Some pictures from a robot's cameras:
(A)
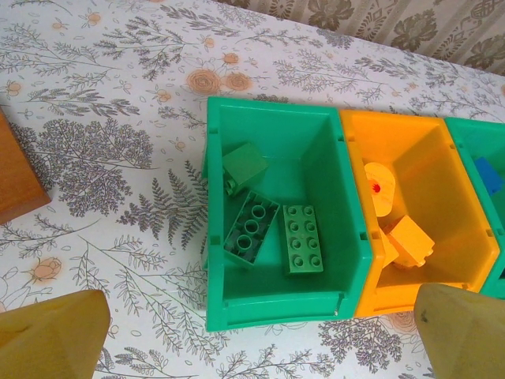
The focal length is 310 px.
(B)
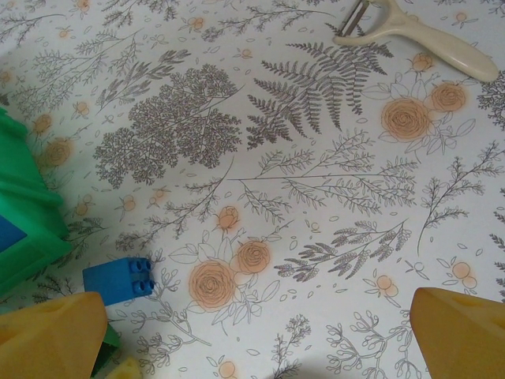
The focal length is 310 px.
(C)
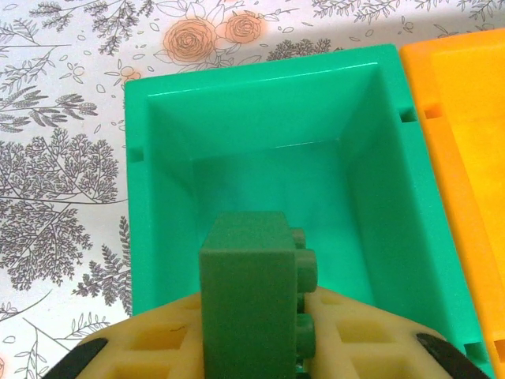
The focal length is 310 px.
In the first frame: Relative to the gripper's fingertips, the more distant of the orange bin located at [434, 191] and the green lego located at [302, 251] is the orange bin.
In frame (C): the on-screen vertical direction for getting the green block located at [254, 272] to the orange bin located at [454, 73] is up
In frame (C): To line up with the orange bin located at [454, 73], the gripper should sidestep right.
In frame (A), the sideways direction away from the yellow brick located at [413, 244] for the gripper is left.
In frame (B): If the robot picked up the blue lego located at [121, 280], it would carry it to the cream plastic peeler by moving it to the right in the frame.
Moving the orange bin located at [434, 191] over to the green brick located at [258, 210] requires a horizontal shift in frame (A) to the left.
